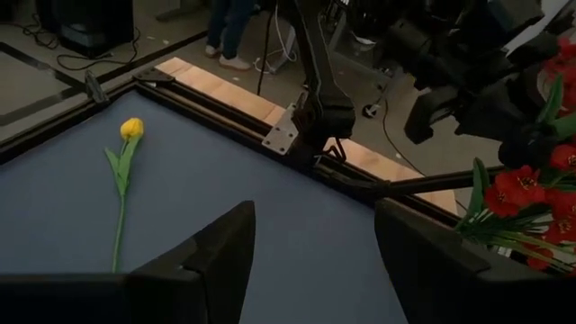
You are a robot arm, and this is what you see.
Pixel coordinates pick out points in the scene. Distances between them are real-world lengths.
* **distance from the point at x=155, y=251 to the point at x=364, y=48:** 3042mm.
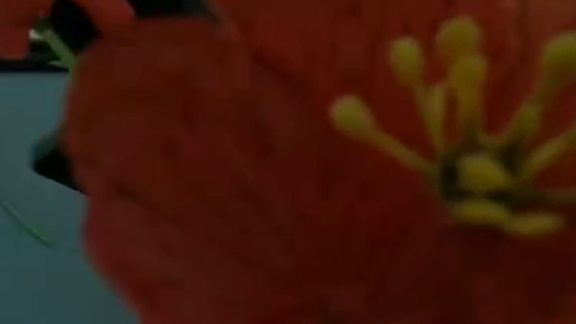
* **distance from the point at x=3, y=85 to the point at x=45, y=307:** 409mm.
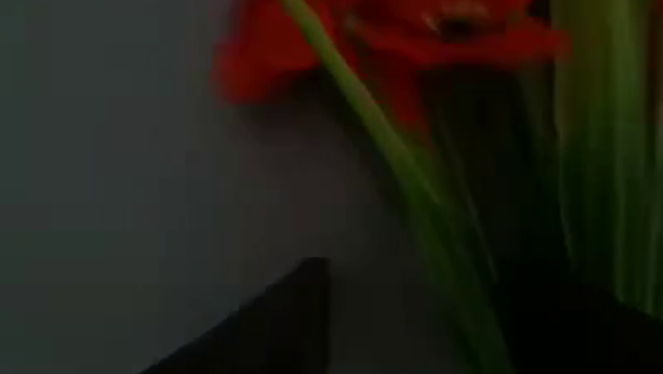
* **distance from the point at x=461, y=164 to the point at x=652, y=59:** 43mm.
